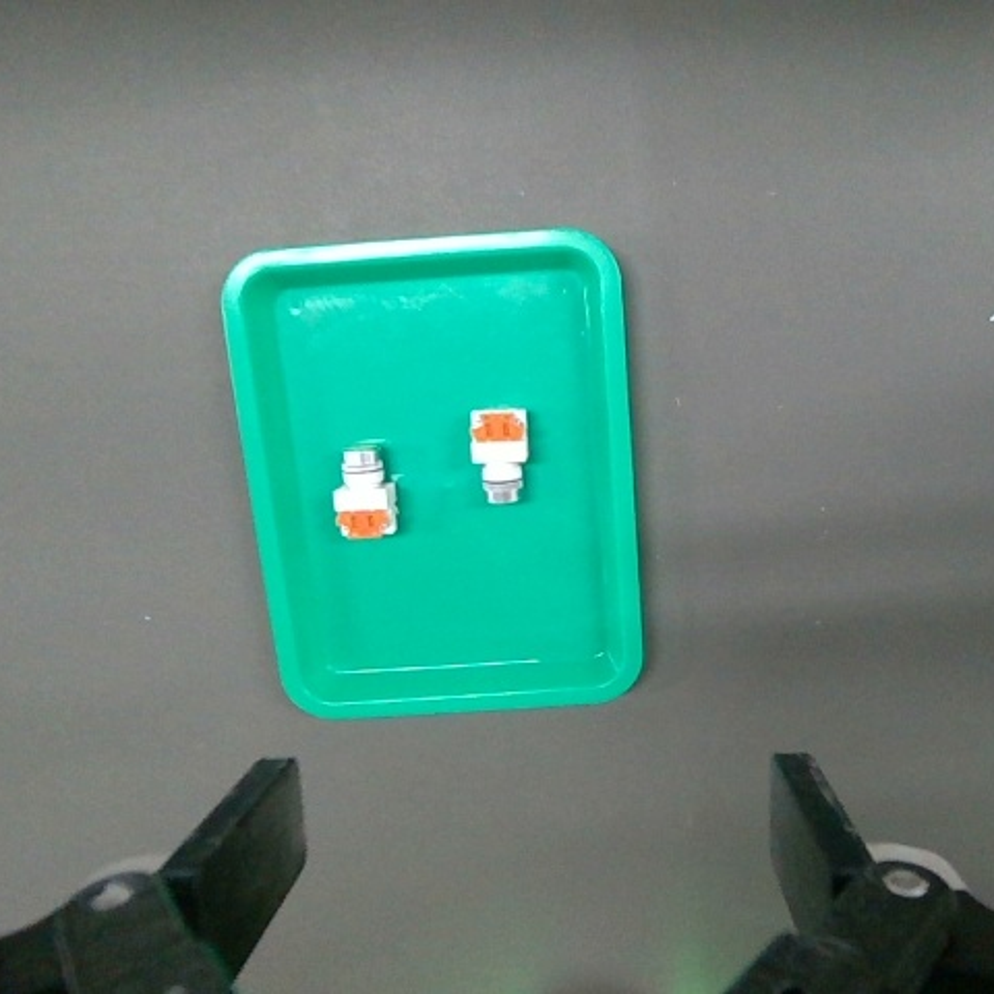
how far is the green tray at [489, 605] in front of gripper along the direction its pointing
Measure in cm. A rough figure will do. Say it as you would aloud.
Forty-three centimetres.
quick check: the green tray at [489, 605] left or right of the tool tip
Left.
